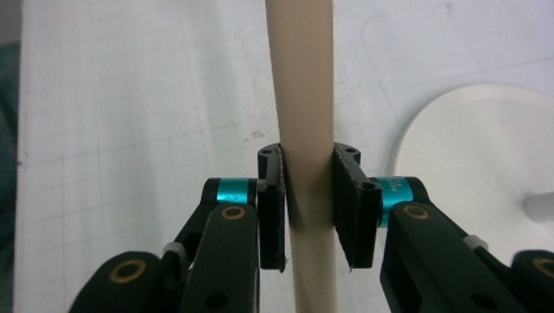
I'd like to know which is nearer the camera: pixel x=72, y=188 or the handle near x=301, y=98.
The handle near x=301, y=98
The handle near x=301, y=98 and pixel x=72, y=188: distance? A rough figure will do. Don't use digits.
Eighteen centimetres
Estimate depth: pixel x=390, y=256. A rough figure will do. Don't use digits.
Seven centimetres
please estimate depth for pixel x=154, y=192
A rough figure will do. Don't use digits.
Nineteen centimetres
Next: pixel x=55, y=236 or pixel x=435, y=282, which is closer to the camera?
Pixel x=435, y=282
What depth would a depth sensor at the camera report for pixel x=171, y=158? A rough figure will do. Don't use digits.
Twenty centimetres
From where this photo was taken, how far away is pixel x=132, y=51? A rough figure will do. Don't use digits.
Twenty-three centimetres
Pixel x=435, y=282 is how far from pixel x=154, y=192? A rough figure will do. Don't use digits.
Eighteen centimetres
